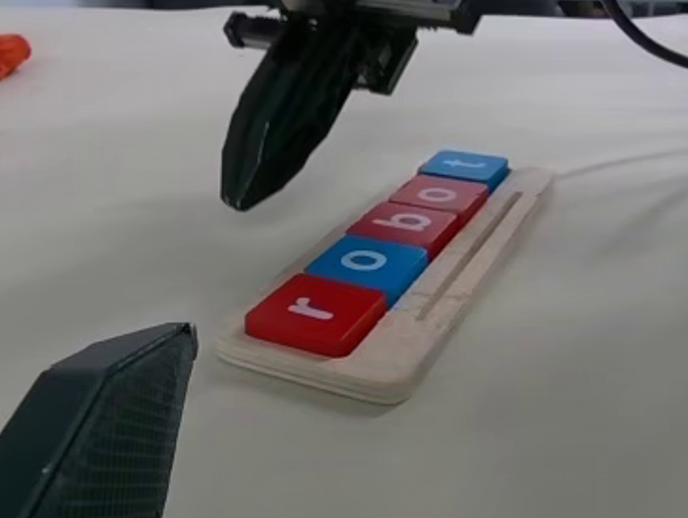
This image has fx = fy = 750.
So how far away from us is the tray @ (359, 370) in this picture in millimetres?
roughly 182 millimeters

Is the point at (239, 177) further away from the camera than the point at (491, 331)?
yes

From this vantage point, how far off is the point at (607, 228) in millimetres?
roughly 269 millimeters

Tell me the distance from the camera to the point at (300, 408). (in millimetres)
roughly 181 millimeters

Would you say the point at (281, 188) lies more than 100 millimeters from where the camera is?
yes

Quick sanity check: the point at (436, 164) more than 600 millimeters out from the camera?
no

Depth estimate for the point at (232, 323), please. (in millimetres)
roughly 205 millimeters

